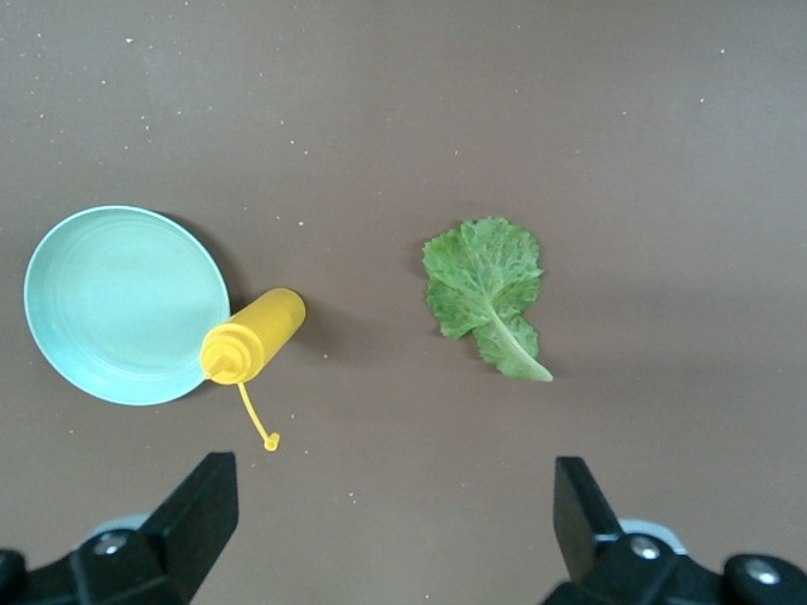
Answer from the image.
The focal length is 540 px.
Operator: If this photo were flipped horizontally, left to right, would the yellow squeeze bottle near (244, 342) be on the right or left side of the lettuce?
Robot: Right.
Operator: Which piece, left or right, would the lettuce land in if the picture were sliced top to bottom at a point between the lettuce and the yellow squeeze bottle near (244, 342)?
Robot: Right.
